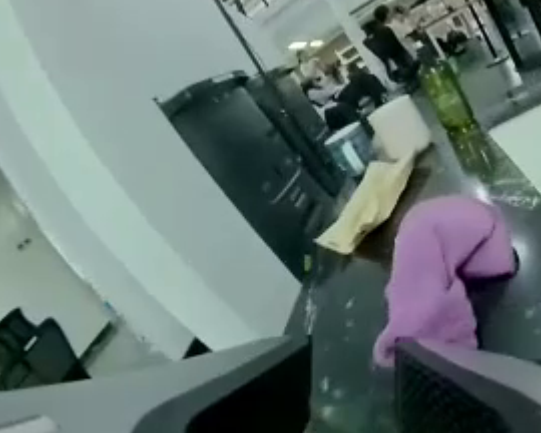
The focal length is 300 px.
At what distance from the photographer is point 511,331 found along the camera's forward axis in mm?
140

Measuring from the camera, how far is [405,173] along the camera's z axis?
39.0cm

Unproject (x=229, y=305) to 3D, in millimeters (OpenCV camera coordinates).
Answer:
(-101, 210, 733)

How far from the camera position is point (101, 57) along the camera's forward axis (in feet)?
2.321

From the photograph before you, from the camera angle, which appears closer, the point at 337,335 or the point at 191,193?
the point at 337,335

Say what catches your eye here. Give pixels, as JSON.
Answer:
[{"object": "cloth", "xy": [439, 269]}]

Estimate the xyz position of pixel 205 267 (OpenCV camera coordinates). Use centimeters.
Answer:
(-15.3, 11.8, 72.9)

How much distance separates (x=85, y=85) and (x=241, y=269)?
1.893ft

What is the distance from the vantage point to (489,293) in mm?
171

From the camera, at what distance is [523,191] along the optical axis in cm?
22.0

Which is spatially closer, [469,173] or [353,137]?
[469,173]

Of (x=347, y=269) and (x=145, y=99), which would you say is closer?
(x=347, y=269)

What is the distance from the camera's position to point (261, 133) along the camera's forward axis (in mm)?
1335

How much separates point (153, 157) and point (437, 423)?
0.767 m

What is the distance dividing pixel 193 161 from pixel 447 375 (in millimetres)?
822

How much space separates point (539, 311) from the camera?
0.133 meters

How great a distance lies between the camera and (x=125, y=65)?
760 millimetres

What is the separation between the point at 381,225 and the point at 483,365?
29.8cm
